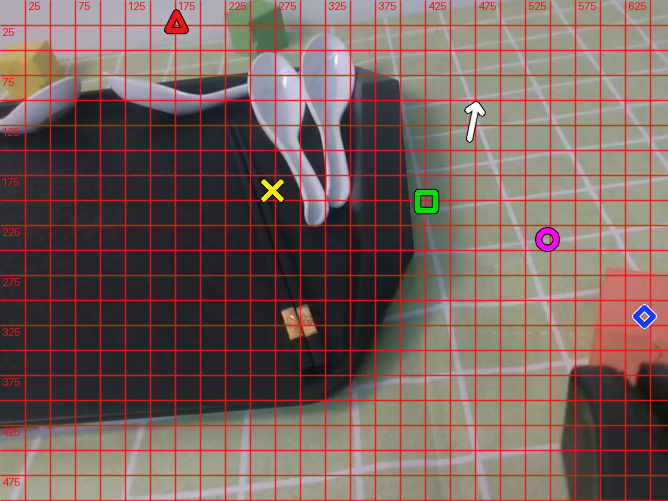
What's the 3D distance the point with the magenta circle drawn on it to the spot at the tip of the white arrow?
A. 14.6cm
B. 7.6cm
A. 14.6cm
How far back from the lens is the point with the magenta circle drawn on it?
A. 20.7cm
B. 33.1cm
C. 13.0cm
B. 33.1cm
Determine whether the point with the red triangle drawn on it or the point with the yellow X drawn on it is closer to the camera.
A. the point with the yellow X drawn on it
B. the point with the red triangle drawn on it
A. the point with the yellow X drawn on it
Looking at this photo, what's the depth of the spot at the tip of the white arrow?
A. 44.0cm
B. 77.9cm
A. 44.0cm
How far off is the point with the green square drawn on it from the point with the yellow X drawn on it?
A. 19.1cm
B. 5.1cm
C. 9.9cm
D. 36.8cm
C. 9.9cm
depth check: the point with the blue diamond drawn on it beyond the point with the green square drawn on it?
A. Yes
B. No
B. No
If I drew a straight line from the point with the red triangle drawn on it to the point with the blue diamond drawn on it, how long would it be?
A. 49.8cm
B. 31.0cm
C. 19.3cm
A. 49.8cm
